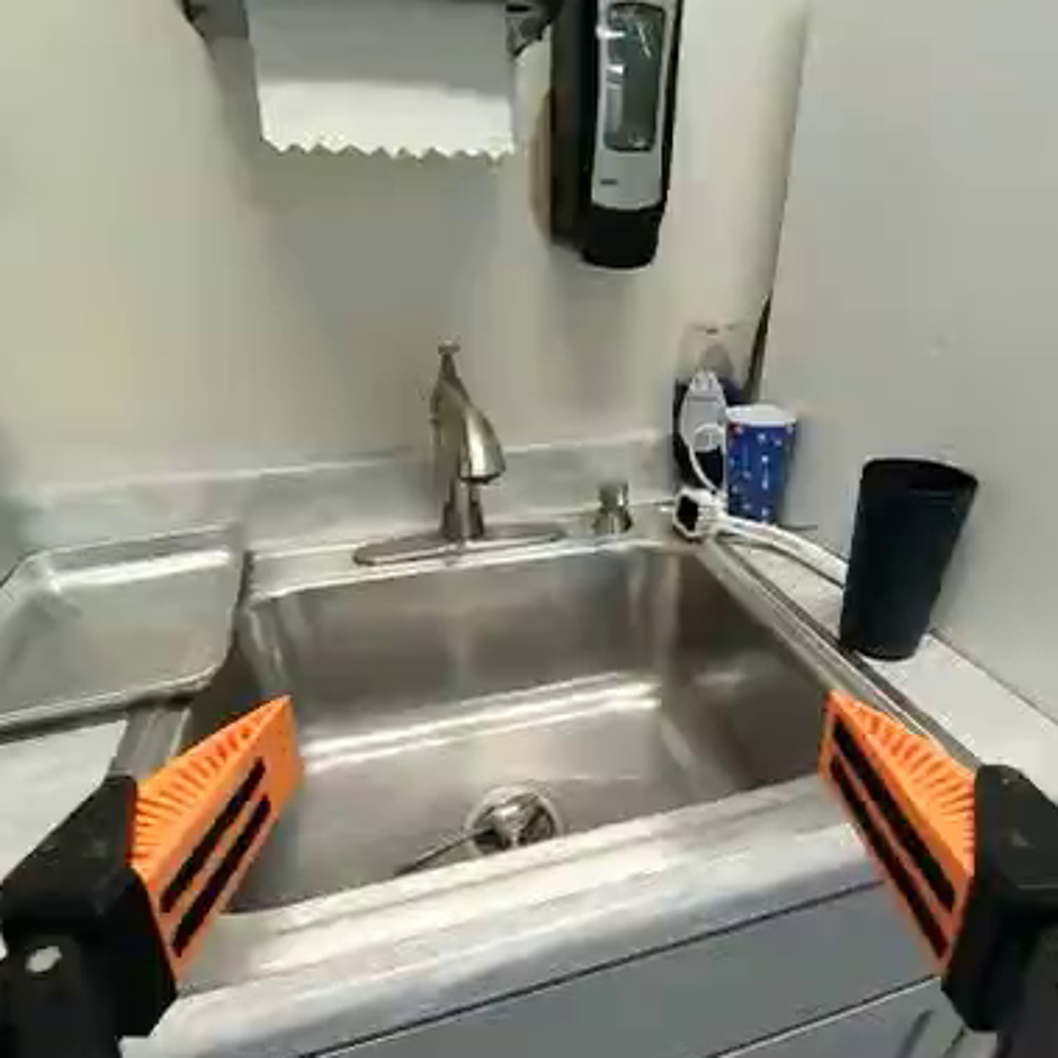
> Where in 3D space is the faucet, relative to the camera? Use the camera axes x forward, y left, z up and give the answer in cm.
(57.6, 7.4, 9.4)
